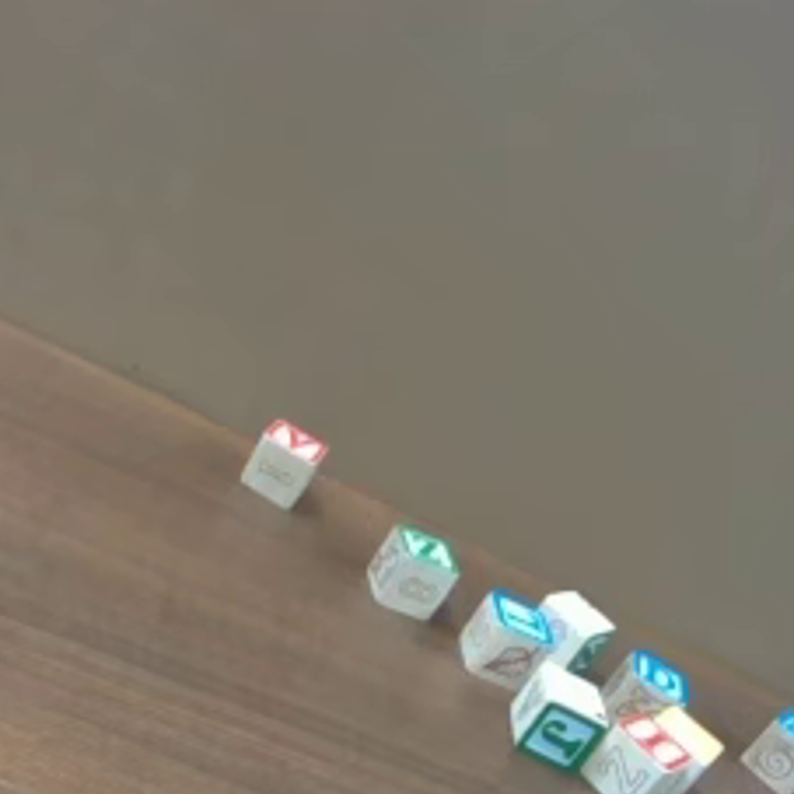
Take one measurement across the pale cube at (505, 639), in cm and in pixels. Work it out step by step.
Actual size ~ 4.3 cm
Opposite edges: (480, 677), (531, 602)
Size in pixels = sqrt((531 - 480)**2 + (677 - 602)**2) = 91 px
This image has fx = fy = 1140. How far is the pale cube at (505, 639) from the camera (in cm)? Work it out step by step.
Distance from the camera = focal length * actual size / size in pixels = 1140 * 4.3 / 91 = 53.9 cm
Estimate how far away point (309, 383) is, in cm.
61.5
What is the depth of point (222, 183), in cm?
56.6
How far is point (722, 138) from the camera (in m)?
0.542
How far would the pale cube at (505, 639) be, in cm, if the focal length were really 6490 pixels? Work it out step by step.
Distance from the camera = focal length * actual size / size in pixels = 6490 * 4.3 / 91 = 306.7 cm
